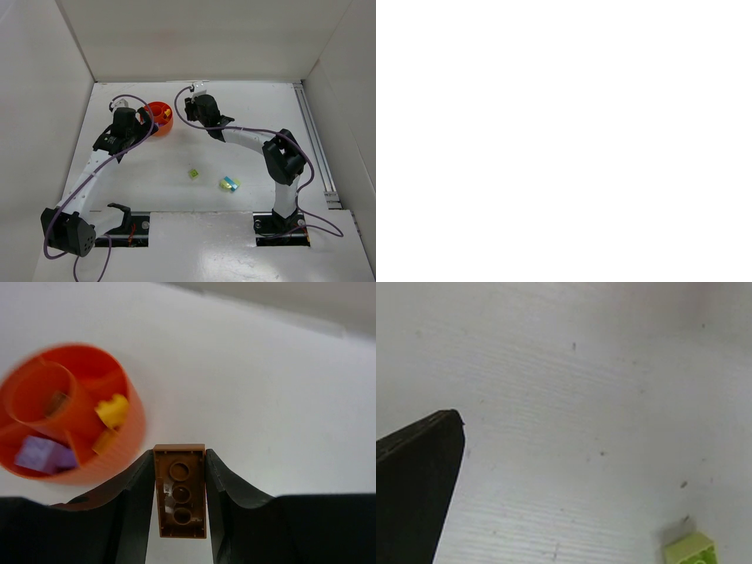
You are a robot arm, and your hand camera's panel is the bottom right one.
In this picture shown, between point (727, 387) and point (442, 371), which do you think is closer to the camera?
point (442, 371)

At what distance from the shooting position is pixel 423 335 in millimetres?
295

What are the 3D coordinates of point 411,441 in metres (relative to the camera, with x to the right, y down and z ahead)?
(-0.034, 0.004, 0.127)

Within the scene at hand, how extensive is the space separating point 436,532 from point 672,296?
25.0 cm

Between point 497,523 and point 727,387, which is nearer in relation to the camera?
point 497,523

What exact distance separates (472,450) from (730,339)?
0.629 ft

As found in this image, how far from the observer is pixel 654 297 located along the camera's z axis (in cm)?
33.5

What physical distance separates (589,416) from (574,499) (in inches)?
2.17

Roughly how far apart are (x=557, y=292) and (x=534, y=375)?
0.170 feet

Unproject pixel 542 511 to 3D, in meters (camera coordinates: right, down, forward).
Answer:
(-0.012, 0.055, 0.345)

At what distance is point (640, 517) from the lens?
37.1cm

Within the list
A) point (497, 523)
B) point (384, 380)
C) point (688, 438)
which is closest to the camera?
point (384, 380)

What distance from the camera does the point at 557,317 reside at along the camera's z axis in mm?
317

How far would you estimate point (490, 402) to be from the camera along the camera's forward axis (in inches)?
12.47

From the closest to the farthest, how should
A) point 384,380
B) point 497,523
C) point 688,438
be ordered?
point 384,380
point 497,523
point 688,438

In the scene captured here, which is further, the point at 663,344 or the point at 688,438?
the point at 688,438

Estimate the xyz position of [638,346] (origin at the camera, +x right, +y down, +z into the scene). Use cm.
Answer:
(4.8, -5.0, 34.0)

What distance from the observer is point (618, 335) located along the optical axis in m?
0.333

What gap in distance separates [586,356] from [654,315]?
0.054 meters

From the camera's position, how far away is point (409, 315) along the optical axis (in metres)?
0.290

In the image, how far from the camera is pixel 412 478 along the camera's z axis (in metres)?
0.127

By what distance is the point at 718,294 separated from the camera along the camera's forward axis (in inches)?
13.81

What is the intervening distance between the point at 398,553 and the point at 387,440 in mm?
25
